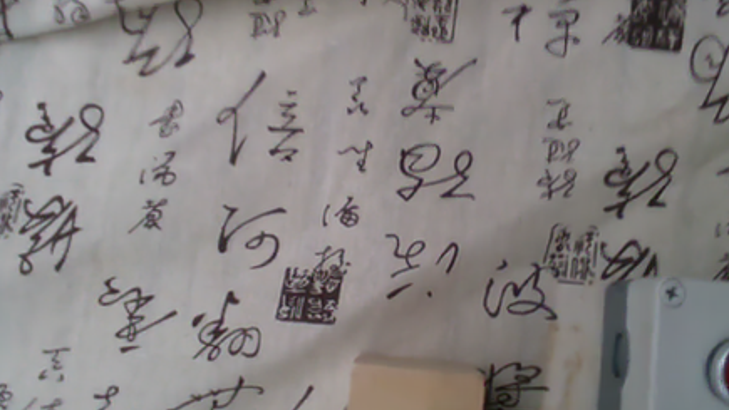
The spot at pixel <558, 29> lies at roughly forty-one centimetres from the camera.
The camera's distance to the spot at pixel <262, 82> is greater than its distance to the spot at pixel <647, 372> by ten centimetres.
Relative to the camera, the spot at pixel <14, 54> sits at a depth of forty-one centimetres.
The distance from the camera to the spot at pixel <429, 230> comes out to thirty-nine centimetres.
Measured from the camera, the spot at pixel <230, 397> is thirty-nine centimetres away.
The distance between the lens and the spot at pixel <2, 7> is forty centimetres.
